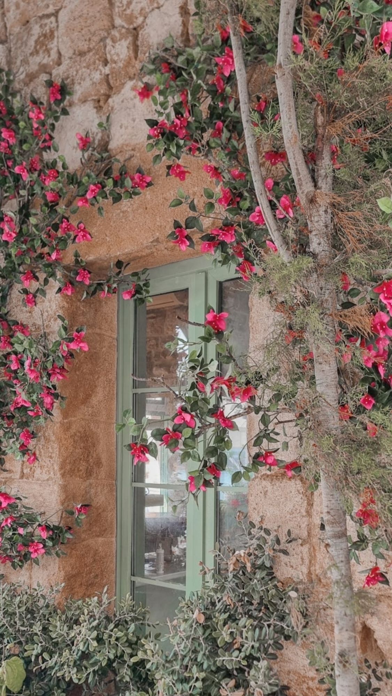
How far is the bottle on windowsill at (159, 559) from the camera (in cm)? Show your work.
Edge pixels: (160, 543), (159, 575)
True span ≈ 12.5 cm
Span in the image = √((160 - 159)² + (575 - 543)²) = 32 px
Focal length ≈ 660 px
Depth = focal length · true span / span in the image = 660 · 12.5 / 32 = 257.8 cm
